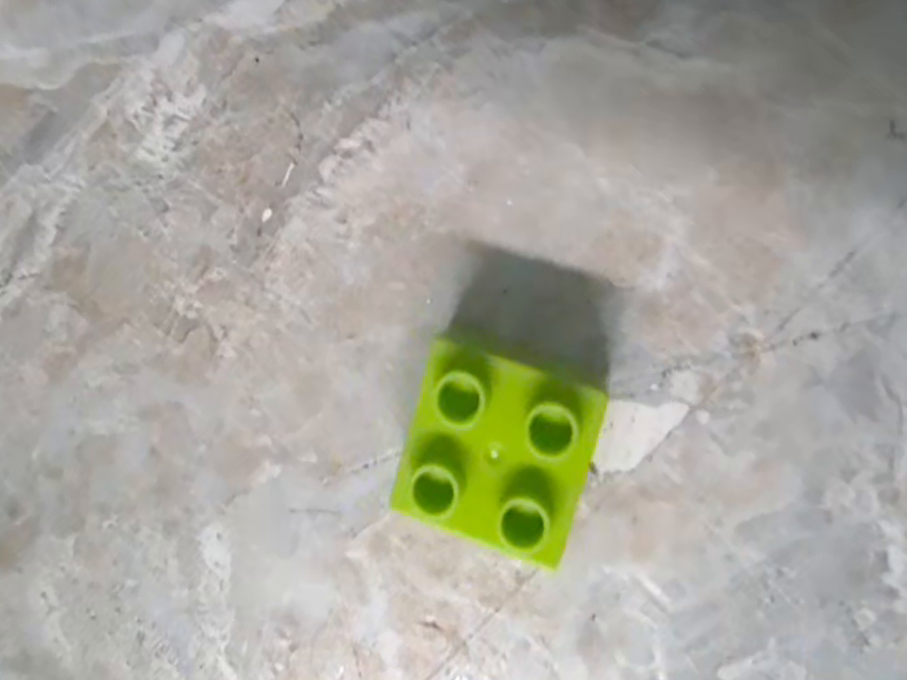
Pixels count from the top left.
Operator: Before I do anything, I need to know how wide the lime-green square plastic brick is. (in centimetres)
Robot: 3.1
